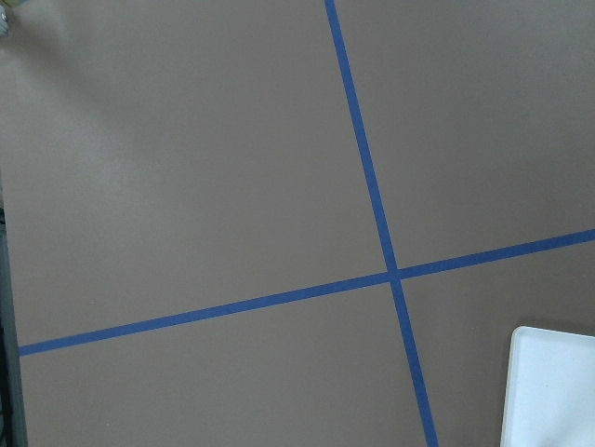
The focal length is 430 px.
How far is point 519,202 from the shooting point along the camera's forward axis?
0.41 metres

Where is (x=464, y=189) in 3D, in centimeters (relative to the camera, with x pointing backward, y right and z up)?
(-41.9, 16.1, 3.5)

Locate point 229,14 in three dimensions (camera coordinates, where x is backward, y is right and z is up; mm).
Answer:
(-478, -76, 234)

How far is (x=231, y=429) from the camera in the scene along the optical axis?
0.42 metres

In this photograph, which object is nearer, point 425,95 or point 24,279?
point 425,95

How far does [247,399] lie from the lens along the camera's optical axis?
42.0cm

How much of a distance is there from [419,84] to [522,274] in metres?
0.21

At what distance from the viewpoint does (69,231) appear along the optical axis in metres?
0.47

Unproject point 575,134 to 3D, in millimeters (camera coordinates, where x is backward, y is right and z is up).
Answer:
(-412, 266, 87)

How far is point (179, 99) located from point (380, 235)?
261 mm

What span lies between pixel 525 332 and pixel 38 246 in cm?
50.1

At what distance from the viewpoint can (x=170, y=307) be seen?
17.40 inches

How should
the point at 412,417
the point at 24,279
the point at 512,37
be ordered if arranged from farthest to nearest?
the point at 24,279 > the point at 512,37 > the point at 412,417

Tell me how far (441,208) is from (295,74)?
0.20 metres

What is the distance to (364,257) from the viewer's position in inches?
16.66

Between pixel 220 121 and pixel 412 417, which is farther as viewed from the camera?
pixel 220 121

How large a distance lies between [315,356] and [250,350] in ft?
0.21

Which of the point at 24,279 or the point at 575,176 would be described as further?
the point at 24,279

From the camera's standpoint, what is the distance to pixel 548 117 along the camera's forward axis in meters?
0.42

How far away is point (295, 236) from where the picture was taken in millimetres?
435

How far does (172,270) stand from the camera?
447mm

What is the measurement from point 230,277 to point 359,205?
0.488 ft

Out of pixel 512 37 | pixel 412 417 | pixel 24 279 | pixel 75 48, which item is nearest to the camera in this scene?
pixel 412 417
